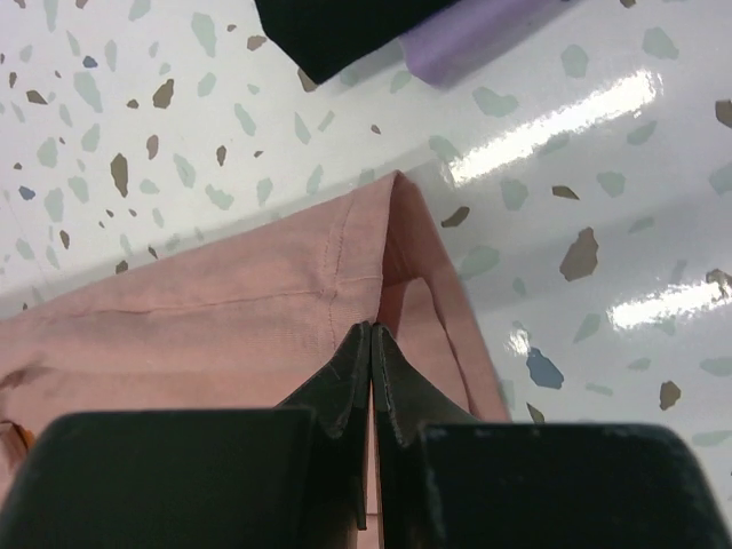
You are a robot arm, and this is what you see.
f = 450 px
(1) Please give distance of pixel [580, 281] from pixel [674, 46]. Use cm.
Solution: About 9.0 centimeters, straight-line.
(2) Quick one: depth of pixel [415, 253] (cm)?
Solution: About 20.1 centimeters from the camera.
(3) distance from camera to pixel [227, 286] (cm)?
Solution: Roughly 22.2 centimeters.
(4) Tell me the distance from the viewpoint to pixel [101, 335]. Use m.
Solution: Depth: 0.262 meters.
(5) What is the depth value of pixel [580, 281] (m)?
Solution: Close to 0.186 meters.
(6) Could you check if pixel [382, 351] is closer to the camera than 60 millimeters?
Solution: Nope.
